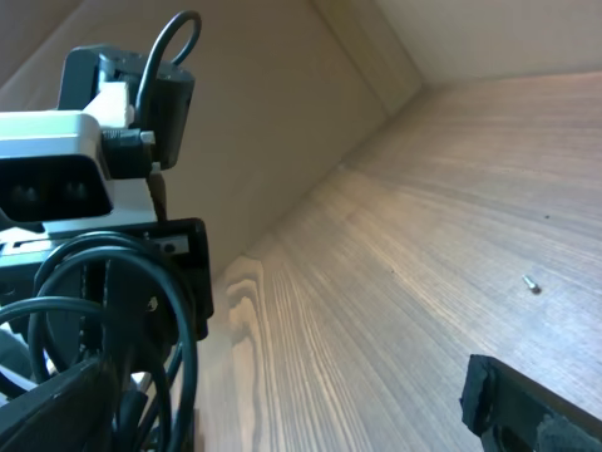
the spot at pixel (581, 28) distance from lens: 51.5cm.
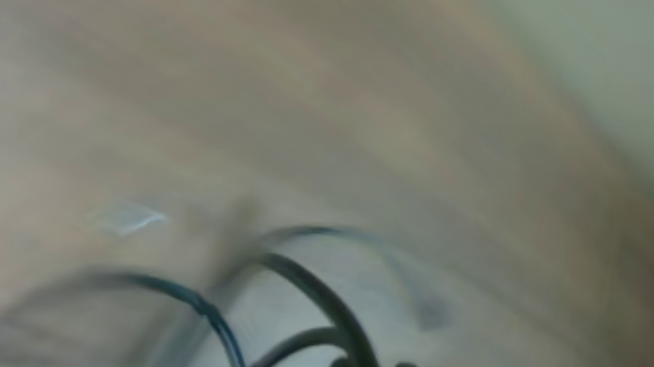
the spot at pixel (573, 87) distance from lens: 63.7cm.
